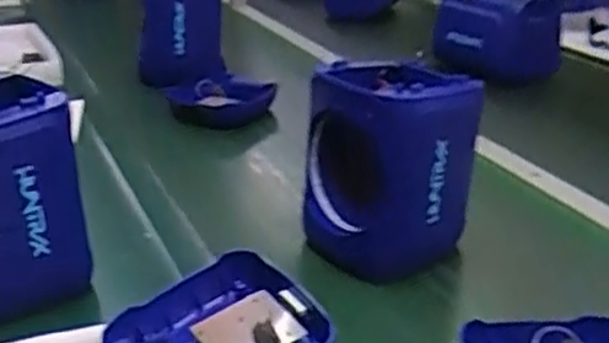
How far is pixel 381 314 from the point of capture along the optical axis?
3.340 feet

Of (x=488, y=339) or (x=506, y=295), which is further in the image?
(x=506, y=295)

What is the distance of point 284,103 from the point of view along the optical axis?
1545mm

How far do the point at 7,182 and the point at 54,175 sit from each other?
45mm

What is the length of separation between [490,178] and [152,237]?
0.424 metres

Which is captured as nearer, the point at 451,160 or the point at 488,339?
the point at 488,339

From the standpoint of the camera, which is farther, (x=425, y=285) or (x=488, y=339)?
(x=425, y=285)

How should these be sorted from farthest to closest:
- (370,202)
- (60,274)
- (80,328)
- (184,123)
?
(184,123) > (370,202) > (60,274) > (80,328)

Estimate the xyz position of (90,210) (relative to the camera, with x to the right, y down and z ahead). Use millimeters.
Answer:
(-271, 50, 1019)

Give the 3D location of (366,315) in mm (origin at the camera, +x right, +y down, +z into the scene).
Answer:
(78, 180, 1020)

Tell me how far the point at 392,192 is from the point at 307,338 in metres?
0.268

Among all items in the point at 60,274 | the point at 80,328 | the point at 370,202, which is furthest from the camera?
the point at 370,202

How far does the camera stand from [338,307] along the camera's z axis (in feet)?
3.402

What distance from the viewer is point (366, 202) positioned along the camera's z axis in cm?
93.9

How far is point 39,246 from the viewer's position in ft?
2.700

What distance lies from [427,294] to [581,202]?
0.344 meters

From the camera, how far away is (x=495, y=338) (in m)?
0.798

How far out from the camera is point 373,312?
1018 millimetres

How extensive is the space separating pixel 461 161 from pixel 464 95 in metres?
0.080

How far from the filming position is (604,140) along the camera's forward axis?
1684 millimetres

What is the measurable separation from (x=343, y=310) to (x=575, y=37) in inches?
50.45

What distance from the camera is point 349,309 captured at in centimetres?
102.3

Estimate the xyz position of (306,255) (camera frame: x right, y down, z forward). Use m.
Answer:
(0.002, 0.110, 1.076)
